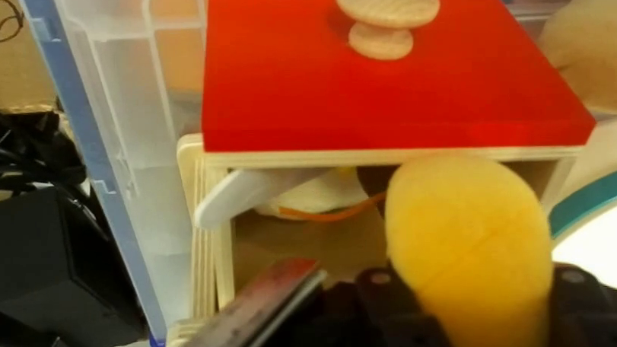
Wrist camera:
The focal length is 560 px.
Work out how far point (433, 345) is from point (542, 306). Answer in inches. Tell me briefly. Answer: I'd say 1.3 in.
Work out how far point (90, 23) is from point (531, 154). Answer in inches. Tell me briefly. Answer: I'd say 6.8 in.
Work out how far point (150, 176) is from point (20, 108). Answer in inches. Tell me briefly. Answer: I'd say 7.4 in.
State how much farther from the camera point (90, 23) is than point (546, 291). Answer in inches. Tell me briefly. Answer: Around 4.4 in deeper.
Estimate the distance between the camera and point (433, 345). Answer in inches. Tell me briefly. Answer: I'd say 3.6 in.
So which is further, point (531, 154) or point (20, 108)? Tell me briefly. Answer: Point (20, 108).
